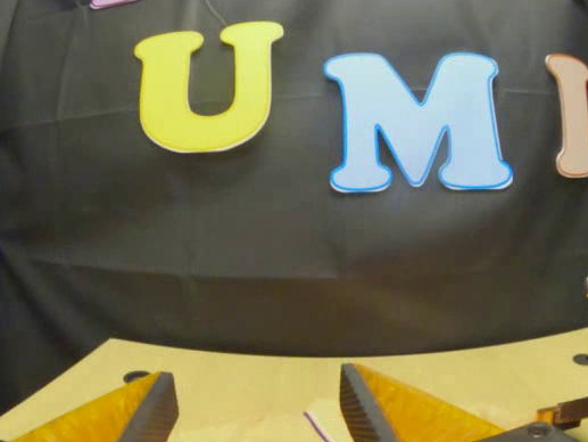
Estimate depth: pixel (498,316). Answer in cm. about 51.0 centimeters
Judging from the image, how far is pixel (371,129) from pixel (251,334) in cm? about 39.8 centimeters
the depth at pixel (362,286) in cm? about 52.8 centimeters
Give me the range from the camera to pixel (251,334). Answer in cm. about 55.0 centimeters
Checking: how far is pixel (5,360) from my camera right now in cm? about 54.9 centimeters
the depth at pixel (371,129) in cm? about 50.0 centimeters
